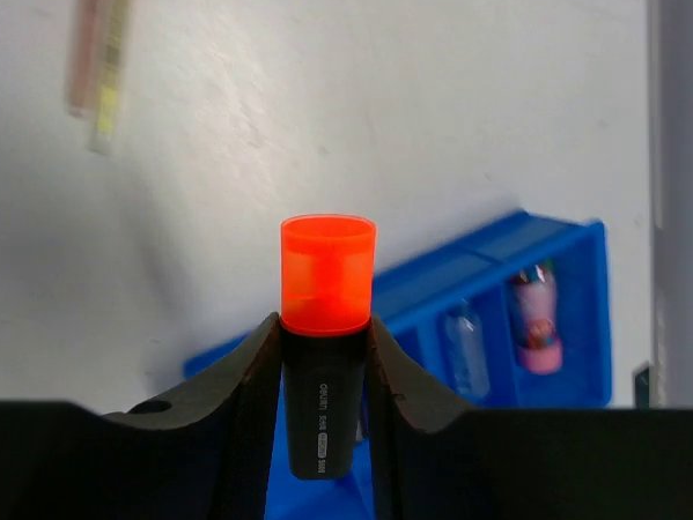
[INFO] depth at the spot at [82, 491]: 0.04m
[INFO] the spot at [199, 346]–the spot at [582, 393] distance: 0.36m
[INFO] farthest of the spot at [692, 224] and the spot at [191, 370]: the spot at [692, 224]
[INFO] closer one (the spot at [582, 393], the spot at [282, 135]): the spot at [282, 135]
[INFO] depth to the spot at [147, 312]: 0.32m
